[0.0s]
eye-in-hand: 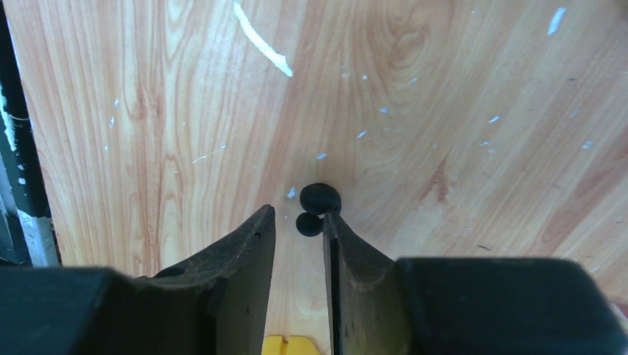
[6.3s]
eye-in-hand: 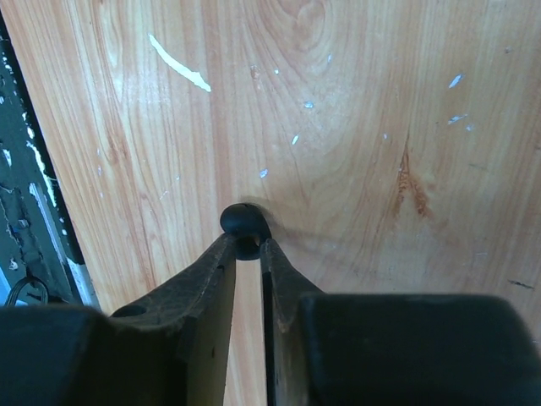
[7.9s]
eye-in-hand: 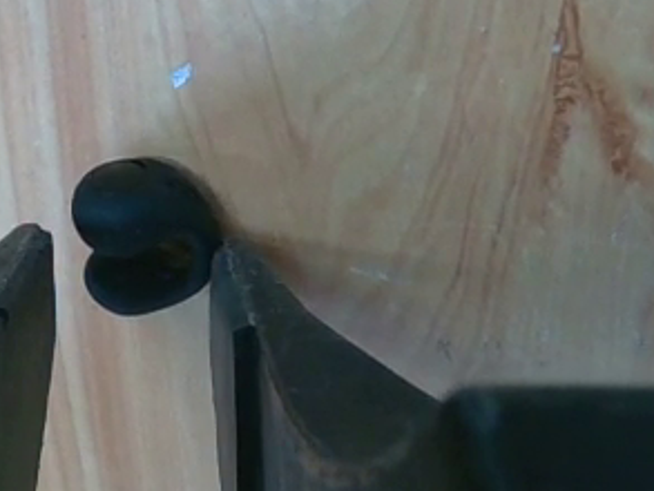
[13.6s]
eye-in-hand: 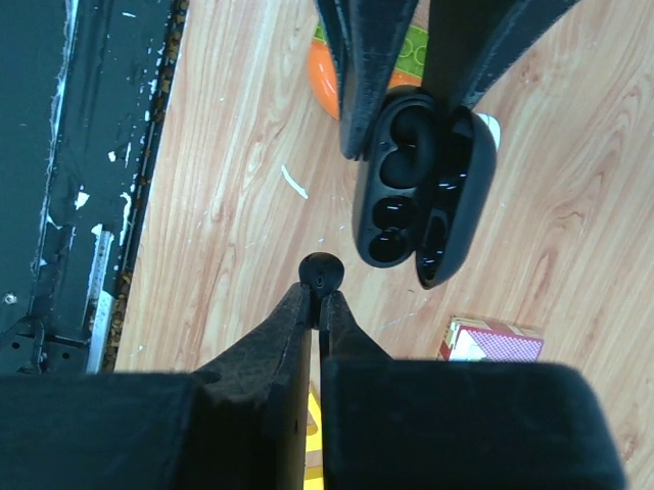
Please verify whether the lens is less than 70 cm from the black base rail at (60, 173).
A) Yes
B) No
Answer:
A) Yes
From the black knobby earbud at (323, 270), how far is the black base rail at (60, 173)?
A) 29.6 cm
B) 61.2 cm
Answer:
A) 29.6 cm
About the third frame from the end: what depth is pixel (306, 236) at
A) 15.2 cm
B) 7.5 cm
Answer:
A) 15.2 cm
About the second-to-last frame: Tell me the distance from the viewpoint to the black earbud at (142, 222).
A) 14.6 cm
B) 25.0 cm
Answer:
A) 14.6 cm
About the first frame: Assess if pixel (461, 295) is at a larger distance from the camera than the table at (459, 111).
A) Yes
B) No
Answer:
B) No
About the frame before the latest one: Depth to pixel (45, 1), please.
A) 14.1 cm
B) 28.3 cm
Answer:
A) 14.1 cm
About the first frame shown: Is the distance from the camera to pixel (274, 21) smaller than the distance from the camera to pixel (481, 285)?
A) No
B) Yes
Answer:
A) No
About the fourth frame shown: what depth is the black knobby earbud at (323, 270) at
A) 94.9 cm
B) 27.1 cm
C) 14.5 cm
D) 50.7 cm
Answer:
C) 14.5 cm
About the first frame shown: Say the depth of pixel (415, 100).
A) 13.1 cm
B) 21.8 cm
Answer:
A) 13.1 cm
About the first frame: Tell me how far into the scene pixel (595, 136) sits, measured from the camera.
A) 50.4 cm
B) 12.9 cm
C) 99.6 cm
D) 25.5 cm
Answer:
B) 12.9 cm
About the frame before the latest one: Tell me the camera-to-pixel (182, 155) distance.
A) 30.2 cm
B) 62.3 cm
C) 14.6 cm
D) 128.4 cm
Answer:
C) 14.6 cm
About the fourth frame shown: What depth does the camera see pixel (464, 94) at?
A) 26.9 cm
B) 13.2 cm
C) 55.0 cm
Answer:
B) 13.2 cm
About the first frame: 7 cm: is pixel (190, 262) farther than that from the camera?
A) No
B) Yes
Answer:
B) Yes
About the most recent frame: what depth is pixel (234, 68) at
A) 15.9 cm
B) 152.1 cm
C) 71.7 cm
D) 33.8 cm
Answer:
D) 33.8 cm
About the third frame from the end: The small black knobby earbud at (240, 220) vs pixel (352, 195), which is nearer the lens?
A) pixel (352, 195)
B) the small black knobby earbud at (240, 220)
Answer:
A) pixel (352, 195)
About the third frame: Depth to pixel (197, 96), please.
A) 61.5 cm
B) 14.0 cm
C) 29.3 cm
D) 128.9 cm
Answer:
B) 14.0 cm
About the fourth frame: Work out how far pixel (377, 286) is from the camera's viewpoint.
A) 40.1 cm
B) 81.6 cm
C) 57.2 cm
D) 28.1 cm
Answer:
A) 40.1 cm
